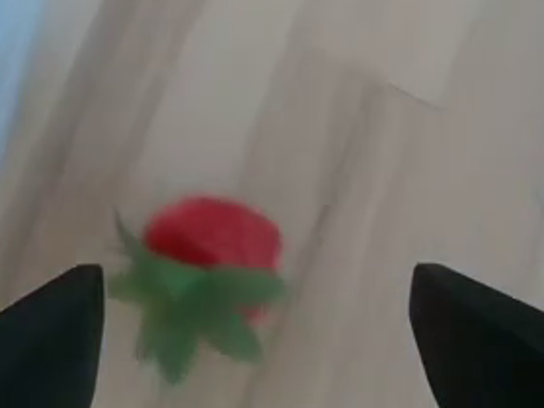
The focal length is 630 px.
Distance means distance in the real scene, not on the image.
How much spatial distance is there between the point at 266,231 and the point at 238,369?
35 millimetres

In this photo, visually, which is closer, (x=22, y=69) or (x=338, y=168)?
(x=22, y=69)

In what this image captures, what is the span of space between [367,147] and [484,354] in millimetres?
90

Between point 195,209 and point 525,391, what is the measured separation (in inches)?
3.56

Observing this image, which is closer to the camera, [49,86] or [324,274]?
[49,86]

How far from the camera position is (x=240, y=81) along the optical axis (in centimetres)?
16.0

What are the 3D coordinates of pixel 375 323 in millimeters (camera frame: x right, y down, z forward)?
(26, 31, 170)

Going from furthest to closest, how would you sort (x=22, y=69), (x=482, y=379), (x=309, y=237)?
1. (x=309, y=237)
2. (x=22, y=69)
3. (x=482, y=379)

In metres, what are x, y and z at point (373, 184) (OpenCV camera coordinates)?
(0.026, -0.005, 0.171)

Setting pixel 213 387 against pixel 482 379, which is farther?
pixel 213 387

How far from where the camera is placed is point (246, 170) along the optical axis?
0.523ft

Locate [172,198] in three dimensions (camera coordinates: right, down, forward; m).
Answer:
(-0.025, -0.001, 0.153)

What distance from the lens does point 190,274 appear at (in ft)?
0.491

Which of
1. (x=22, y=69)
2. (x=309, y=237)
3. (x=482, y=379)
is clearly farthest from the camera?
(x=309, y=237)

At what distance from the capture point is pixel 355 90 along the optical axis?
170 mm

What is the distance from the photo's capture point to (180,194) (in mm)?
154

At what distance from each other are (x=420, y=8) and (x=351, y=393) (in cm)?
10.5

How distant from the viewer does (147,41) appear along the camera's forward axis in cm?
15.2

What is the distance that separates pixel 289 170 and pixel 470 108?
57mm

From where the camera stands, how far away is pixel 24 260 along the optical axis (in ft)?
0.463

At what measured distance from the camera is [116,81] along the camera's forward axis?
5.88 inches

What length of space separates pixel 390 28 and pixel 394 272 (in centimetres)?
6.6

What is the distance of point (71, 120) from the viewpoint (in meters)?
0.146
